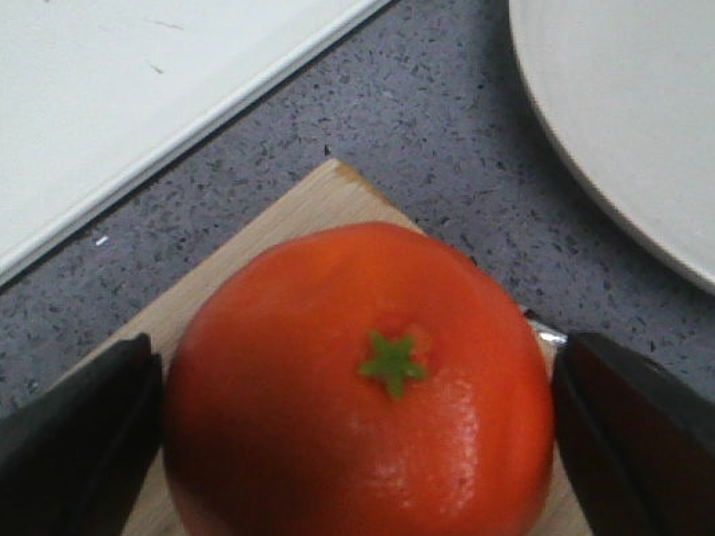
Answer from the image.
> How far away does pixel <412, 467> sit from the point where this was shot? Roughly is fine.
9 cm
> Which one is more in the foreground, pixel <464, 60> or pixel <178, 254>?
pixel <178, 254>
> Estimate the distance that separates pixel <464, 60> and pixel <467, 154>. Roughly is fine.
3 cm
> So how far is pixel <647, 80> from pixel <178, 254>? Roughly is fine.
15 cm
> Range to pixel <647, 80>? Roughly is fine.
20 cm
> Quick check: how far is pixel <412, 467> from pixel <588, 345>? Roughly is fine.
3 cm
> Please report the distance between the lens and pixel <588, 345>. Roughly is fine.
11 cm
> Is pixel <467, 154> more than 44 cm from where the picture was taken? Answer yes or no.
no
